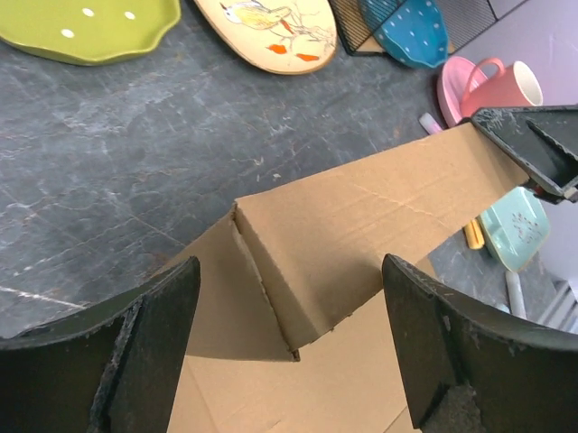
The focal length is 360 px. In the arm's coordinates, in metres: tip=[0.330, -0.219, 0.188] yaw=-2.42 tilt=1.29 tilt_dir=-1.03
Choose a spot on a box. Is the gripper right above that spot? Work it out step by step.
Box: pixel (292, 259)
Spot straight below the gripper: (290, 261)
Offset right in the picture ≈ -0.006 m
Offset up in the picture ≈ -0.002 m
Picture right, in the arm's axes = (cos(yaw), sin(yaw)) = (cos(-2.42), sin(-2.42)) = (-0.751, -0.661)
Picture up, in the arm's axes = (-sin(yaw), cos(yaw)) = (0.661, -0.751)
Move = offset right * picture right + offset up * picture up = -0.006 * (-0.751, -0.661) + (-0.002) * (0.661, -0.751) = (0.003, 0.005) m
Target = tip + move = (0.330, -0.219) + (0.003, 0.005) = (0.333, -0.214) m
Distance to move = sqrt(0.003^2 + 0.005^2) = 0.006 m
Lined up (within 0.02 m)? 0.006 < 0.02, so yes
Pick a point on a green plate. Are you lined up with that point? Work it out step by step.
Green plate: pixel (77, 32)
Spot straight below the gripper: (290, 261)
Offset right in the picture ≈ -0.114 m
Offset up in the picture ≈ 0.214 m
Picture right, in the arm's axes = (cos(yaw), sin(yaw)) = (cos(-2.42), sin(-2.42)) = (-0.751, -0.661)
Picture up, in the arm's axes = (-sin(yaw), cos(yaw)) = (0.661, -0.751)
Move = offset right * picture right + offset up * picture up = -0.114 * (-0.751, -0.661) + 0.214 * (0.661, -0.751) = (0.227, -0.085) m
Target = tip + move = (0.330, -0.219) + (0.227, -0.085) = (0.557, -0.304) m
Distance to move = sqrt(0.227^2 + (-0.085)^2) = 0.242 m
Lined up (within 0.02 m)? 0.242 >= 0.02, so no
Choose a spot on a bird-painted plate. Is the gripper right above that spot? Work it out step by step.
Bird-painted plate: pixel (284, 36)
Spot straight below the gripper: (290, 261)
Offset right in the picture ≈ 0.084 m
Offset up in the picture ≈ 0.319 m
Picture right, in the arm's axes = (cos(yaw), sin(yaw)) = (cos(-2.42), sin(-2.42)) = (-0.751, -0.661)
Picture up, in the arm's axes = (-sin(yaw), cos(yaw)) = (0.661, -0.751)
Move = offset right * picture right + offset up * picture up = 0.084 * (-0.751, -0.661) + 0.319 * (0.661, -0.751) = (0.148, -0.295) m
Target = tip + move = (0.330, -0.219) + (0.148, -0.295) = (0.478, -0.514) m
Distance to move = sqrt(0.148^2 + (-0.295)^2) = 0.330 m
Lined up (within 0.02 m)? 0.330 >= 0.02, so no
